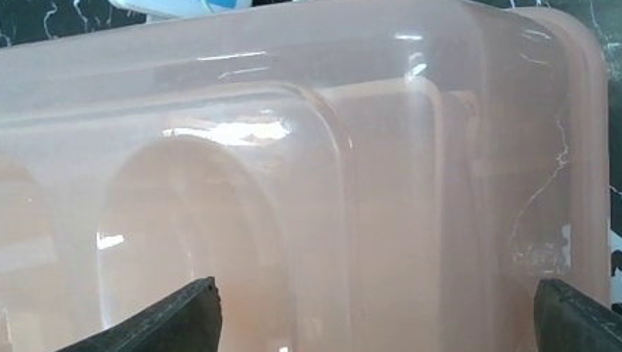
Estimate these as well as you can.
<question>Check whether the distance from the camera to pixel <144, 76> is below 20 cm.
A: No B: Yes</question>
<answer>B: Yes</answer>
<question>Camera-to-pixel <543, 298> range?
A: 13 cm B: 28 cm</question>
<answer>A: 13 cm</answer>
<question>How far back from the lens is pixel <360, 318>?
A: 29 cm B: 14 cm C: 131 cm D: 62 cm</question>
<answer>B: 14 cm</answer>
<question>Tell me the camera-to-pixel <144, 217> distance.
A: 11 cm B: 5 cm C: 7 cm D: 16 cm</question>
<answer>D: 16 cm</answer>
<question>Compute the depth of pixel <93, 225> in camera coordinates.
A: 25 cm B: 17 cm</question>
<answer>B: 17 cm</answer>
